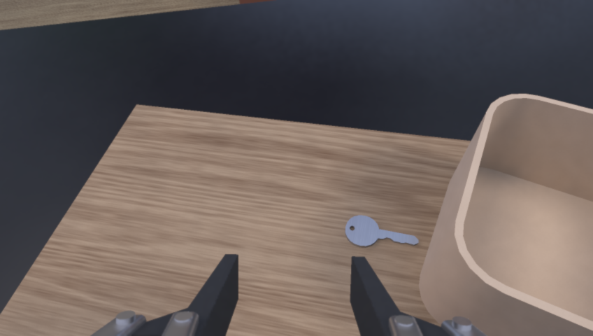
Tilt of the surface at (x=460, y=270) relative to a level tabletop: 90 degrees
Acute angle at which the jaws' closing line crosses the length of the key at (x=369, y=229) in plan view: 4 degrees
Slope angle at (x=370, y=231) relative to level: 0 degrees
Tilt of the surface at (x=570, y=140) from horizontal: 90 degrees
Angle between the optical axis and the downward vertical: 36 degrees
